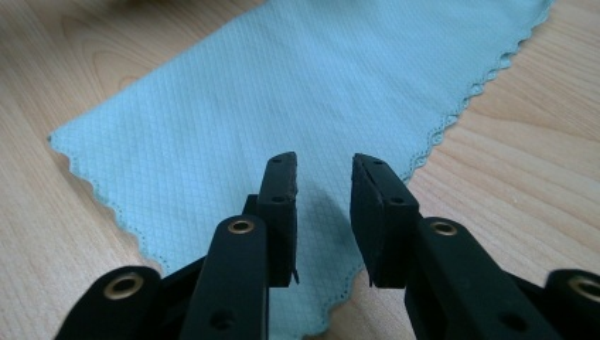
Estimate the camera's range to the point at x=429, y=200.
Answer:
about 12.1 cm
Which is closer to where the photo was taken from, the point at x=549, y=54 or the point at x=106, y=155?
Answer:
the point at x=106, y=155
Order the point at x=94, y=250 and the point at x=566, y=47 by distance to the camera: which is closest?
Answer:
the point at x=94, y=250
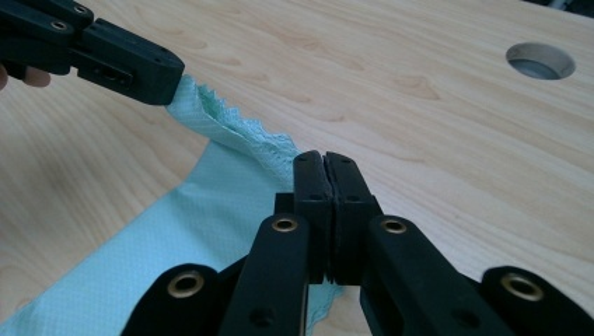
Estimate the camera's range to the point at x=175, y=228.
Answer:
about 18.8 cm
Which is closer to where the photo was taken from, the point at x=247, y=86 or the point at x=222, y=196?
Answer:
the point at x=222, y=196
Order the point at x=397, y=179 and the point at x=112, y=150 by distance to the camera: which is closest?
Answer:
the point at x=397, y=179
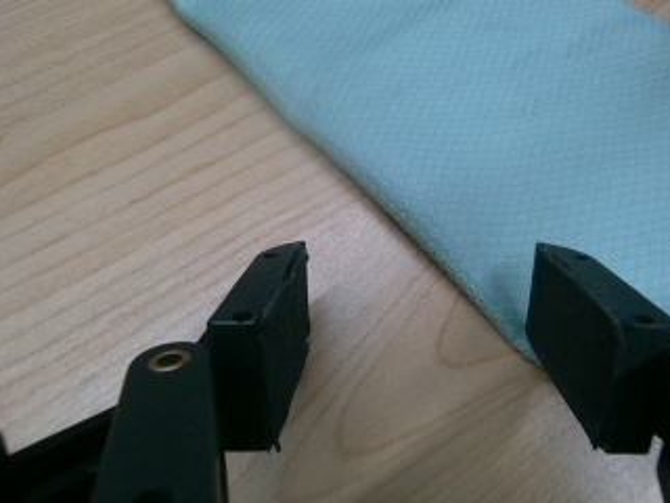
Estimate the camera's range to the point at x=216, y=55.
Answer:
about 15.3 cm
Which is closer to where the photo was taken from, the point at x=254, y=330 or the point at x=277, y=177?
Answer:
the point at x=254, y=330
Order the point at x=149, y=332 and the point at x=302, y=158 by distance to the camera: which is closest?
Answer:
the point at x=149, y=332
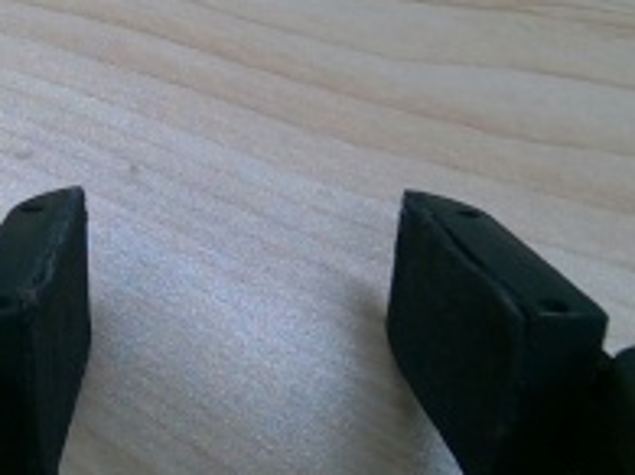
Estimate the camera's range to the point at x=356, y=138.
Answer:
about 13.0 cm
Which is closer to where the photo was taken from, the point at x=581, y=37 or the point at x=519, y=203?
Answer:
the point at x=519, y=203
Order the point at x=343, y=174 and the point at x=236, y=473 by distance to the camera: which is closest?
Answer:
the point at x=236, y=473
